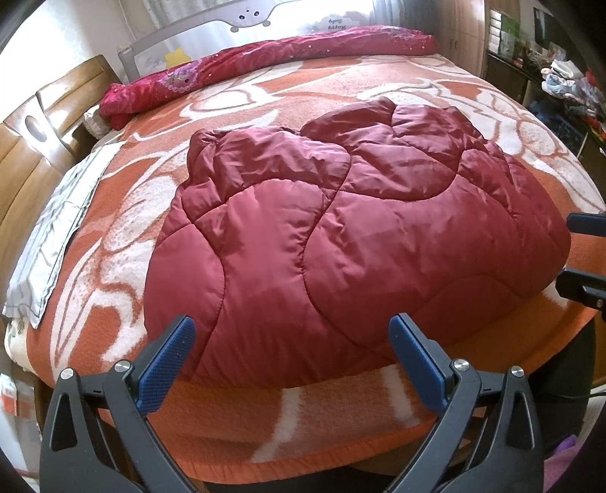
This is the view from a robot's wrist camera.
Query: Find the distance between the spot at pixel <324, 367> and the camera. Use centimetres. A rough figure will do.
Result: About 14 centimetres.
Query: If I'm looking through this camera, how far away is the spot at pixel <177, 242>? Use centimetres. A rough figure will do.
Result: About 19 centimetres.
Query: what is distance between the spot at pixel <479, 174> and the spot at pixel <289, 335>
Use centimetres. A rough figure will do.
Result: About 24 centimetres.
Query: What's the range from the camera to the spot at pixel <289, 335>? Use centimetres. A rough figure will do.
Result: About 14 centimetres.
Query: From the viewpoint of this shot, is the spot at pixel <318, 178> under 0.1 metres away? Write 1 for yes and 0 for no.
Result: 0
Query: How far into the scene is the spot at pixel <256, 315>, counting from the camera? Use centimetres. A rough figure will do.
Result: About 14 centimetres.
